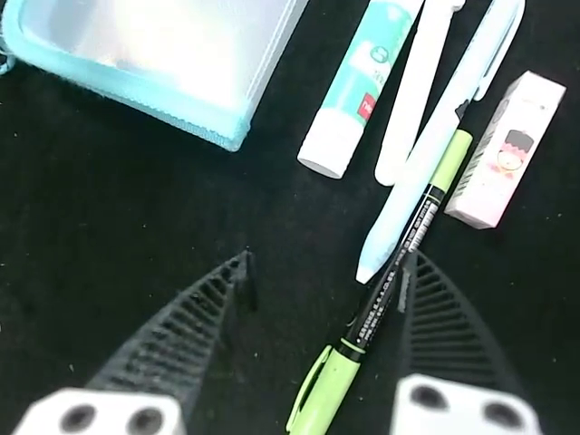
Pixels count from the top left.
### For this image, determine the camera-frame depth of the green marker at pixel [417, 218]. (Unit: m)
0.162 metres.

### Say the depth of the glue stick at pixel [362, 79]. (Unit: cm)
16.0 centimetres.

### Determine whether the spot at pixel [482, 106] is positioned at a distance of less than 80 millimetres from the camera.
No.

